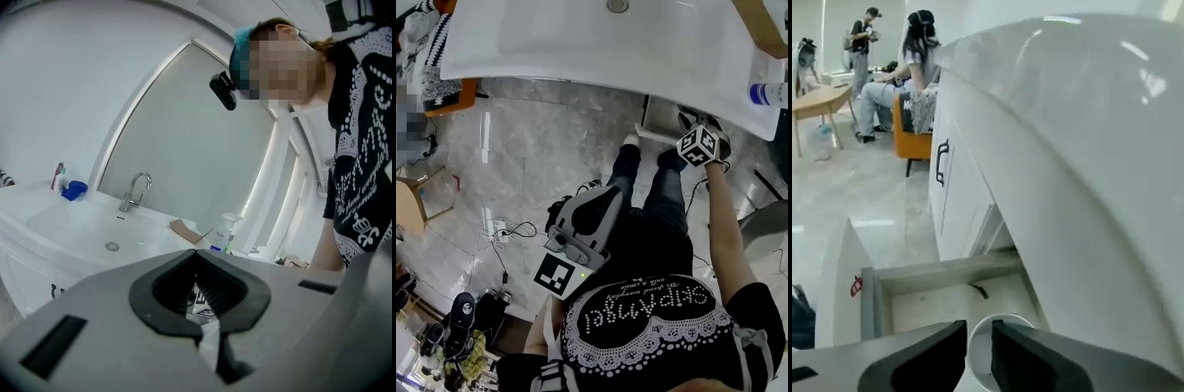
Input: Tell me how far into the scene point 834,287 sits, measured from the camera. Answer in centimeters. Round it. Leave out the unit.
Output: 9
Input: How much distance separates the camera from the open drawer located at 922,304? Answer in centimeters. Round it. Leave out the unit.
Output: 19
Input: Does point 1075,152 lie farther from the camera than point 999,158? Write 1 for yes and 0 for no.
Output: 0
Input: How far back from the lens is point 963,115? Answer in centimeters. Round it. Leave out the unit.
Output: 31
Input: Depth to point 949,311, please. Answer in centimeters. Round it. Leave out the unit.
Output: 20
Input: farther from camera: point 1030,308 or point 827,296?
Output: point 1030,308
